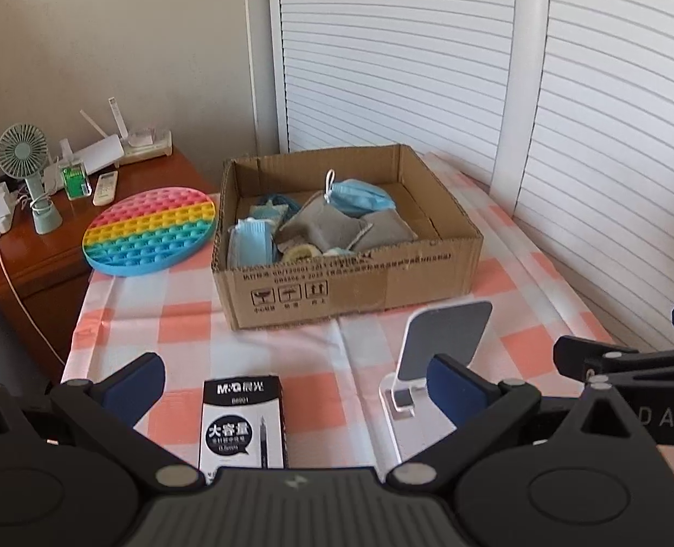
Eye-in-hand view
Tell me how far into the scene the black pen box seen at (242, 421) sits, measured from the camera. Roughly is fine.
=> 0.29 m.
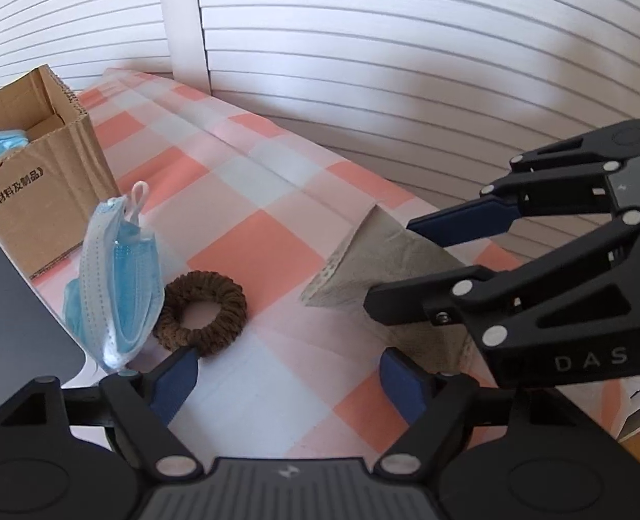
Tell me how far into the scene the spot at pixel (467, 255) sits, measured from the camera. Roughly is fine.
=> 0.21 m.
